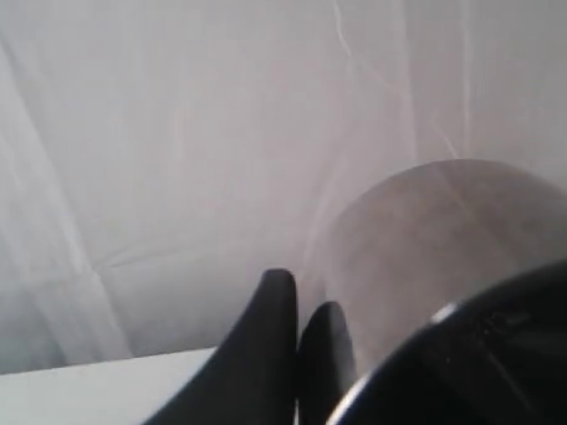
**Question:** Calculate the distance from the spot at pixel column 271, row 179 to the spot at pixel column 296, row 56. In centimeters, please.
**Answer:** 10.8 centimeters.

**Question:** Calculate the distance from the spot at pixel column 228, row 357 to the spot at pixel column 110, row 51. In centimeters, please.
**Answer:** 38.8 centimeters.

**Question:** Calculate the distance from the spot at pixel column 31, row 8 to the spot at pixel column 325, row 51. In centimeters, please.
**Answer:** 20.3 centimeters.

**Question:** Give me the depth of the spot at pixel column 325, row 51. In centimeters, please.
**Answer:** 43.2 centimeters.

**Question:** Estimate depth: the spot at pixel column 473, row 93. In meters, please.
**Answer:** 0.453 meters.

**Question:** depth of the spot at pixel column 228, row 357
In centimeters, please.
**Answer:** 8.7 centimeters.

